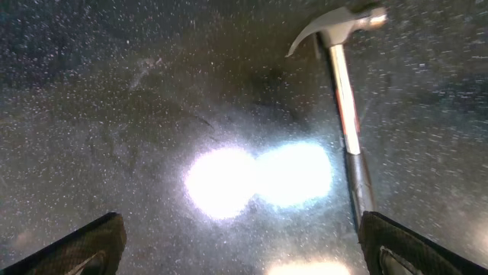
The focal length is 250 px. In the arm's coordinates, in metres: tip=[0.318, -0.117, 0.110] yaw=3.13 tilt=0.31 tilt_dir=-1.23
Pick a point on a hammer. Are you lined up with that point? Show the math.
Hammer: at (347, 114)
Where the gripper would land: (259, 150)
Gap right in the image ≈ 0.067 m
Gap up in the image ≈ 0.032 m
Image right, in the arm's axes = (cos(yaw), sin(yaw)) = (cos(3.13), sin(3.13)) = (-1.000, 0.012)
Image up, in the arm's axes = (-sin(yaw), cos(yaw)) = (-0.012, -1.000)
Move = gap right × image right + gap up × image up = 0.067 × (-1.000, 0.012) + 0.032 × (-0.012, -1.000) = (-0.067, -0.031) m
New position = tip + move = (0.318, -0.117) + (-0.067, -0.031) = (0.251, -0.148) m
Distance to move = √((-0.067)² + (-0.031)²) = 0.074 m
Lined up (within 0.02 m)? 0.074 ≥ 0.02, so no
